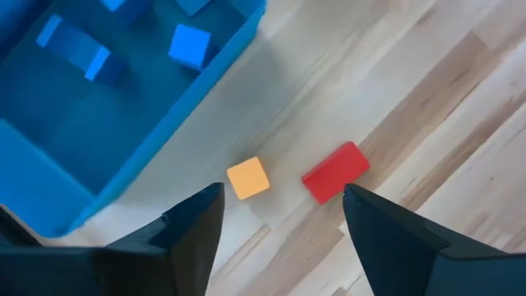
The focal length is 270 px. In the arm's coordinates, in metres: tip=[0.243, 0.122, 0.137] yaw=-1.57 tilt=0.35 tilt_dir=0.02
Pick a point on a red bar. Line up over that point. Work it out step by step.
Red bar: pixel (336, 172)
Where the gripper would land: (277, 170)
Error right in the picture ≈ 0.054 m
Error up in the picture ≈ -0.002 m
Picture right, in the arm's axes = (cos(yaw), sin(yaw)) = (cos(-1.57), sin(-1.57)) = (0.001, -1.000)
Picture up, in the arm's axes = (-sin(yaw), cos(yaw)) = (1.000, 0.001)
Move = error right * picture right + error up * picture up = 0.054 * (0.001, -1.000) + (-0.002) * (1.000, 0.001) = (-0.002, -0.054) m
Target = tip + move = (0.243, 0.122) + (-0.002, -0.054) = (0.241, 0.068) m
Length of the move = sqrt((-0.002)^2 + (-0.054)^2) = 0.054 m
Lined up before the move (within 0.02 m)? 0.054 >= 0.02, so no
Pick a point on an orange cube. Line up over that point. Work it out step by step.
Orange cube: pixel (247, 178)
Where the gripper would land: (277, 170)
Error right in the picture ≈ -0.027 m
Error up in the picture ≈ -0.005 m
Picture right, in the arm's axes = (cos(yaw), sin(yaw)) = (cos(-1.57), sin(-1.57)) = (0.001, -1.000)
Picture up, in the arm's axes = (-sin(yaw), cos(yaw)) = (1.000, 0.001)
Move = error right * picture right + error up * picture up = -0.027 * (0.001, -1.000) + (-0.005) * (1.000, 0.001) = (-0.005, 0.027) m
Target = tip + move = (0.243, 0.122) + (-0.005, 0.027) = (0.238, 0.149) m
Length of the move = sqrt((-0.005)^2 + 0.027^2) = 0.027 m
Lined up before the move (within 0.02 m)? 0.027 >= 0.02, so no
